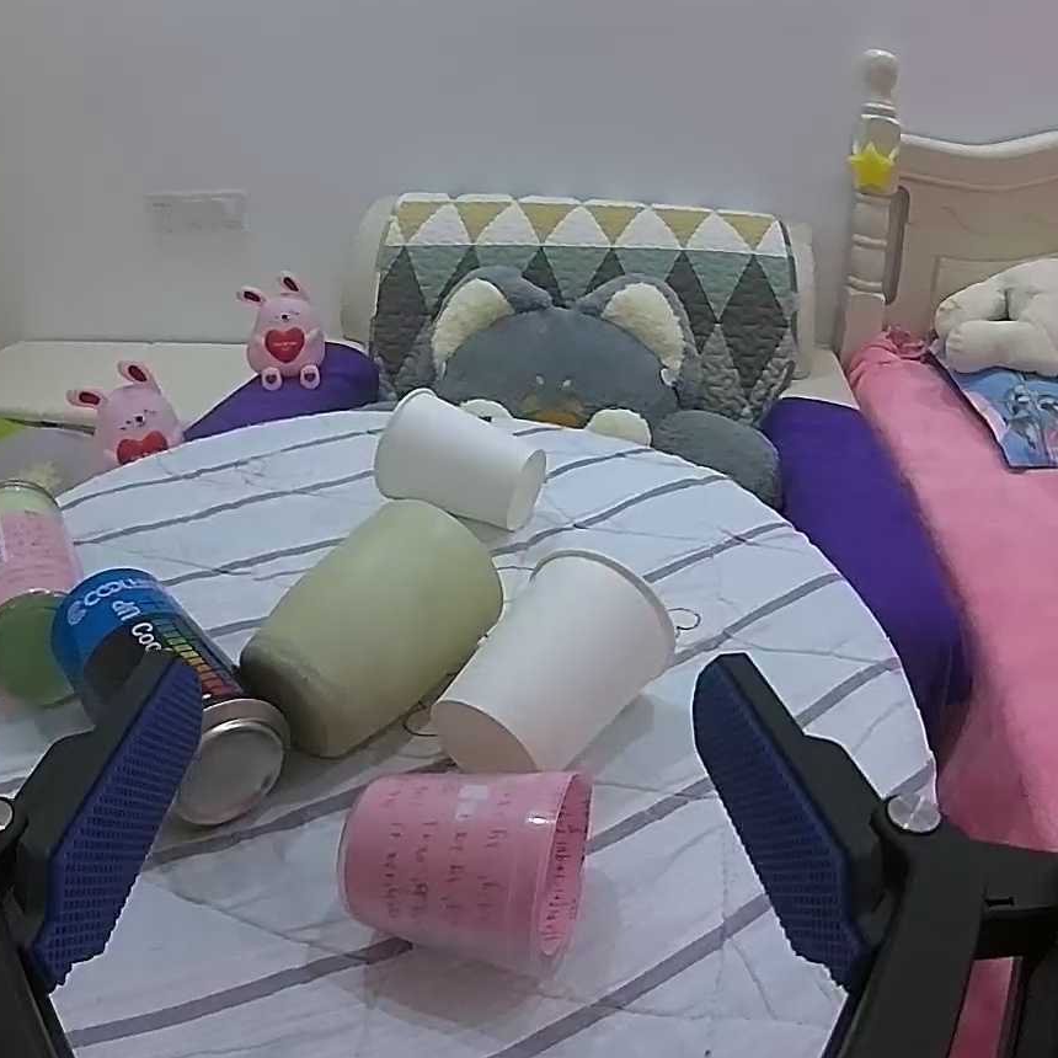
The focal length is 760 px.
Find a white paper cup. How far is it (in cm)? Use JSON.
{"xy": [557, 668], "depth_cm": 27.1}
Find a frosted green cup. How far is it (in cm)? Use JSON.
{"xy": [379, 625], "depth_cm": 29.5}
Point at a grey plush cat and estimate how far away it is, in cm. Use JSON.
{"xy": [557, 361], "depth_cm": 100.8}
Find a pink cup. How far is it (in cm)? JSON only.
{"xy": [465, 866], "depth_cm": 19.5}
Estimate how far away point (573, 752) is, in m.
0.268
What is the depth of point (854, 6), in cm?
93.2
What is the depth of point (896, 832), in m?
0.069
